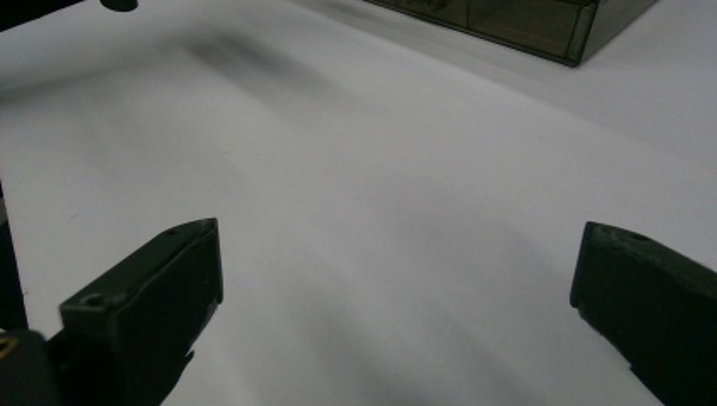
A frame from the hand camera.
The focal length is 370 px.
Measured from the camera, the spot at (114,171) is 8.9 inches away.
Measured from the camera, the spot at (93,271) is 7.1 inches away.
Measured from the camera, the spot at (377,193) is 7.1 inches away.
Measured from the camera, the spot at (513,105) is 7.9 inches away.
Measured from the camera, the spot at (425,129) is 7.9 inches away.
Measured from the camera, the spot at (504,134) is 7.5 inches away.
